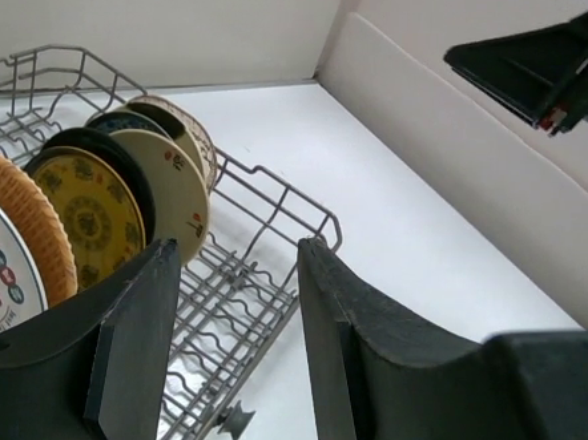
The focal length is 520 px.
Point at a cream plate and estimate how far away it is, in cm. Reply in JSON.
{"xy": [177, 185], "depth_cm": 50.8}
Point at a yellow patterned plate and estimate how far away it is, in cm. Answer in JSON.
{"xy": [91, 198], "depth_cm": 48.7}
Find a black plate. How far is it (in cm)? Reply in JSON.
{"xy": [85, 138], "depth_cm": 48.1}
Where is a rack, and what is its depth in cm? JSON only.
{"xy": [8, 103], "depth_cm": 67.9}
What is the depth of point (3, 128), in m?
0.642
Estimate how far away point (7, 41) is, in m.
0.668
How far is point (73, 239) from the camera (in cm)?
50.8
